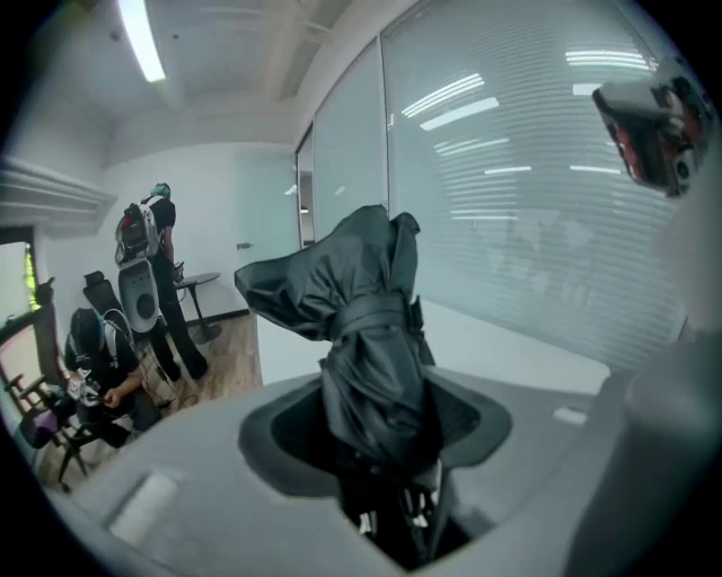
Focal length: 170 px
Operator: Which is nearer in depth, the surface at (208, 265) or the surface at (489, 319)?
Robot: the surface at (489, 319)
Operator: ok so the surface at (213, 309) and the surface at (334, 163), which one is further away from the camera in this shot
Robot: the surface at (213, 309)
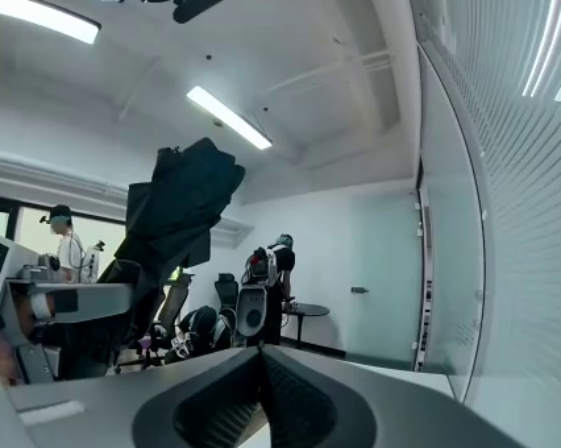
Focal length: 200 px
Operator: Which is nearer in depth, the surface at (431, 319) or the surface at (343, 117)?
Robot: the surface at (431, 319)
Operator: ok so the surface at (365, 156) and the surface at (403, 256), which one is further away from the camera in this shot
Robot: the surface at (365, 156)
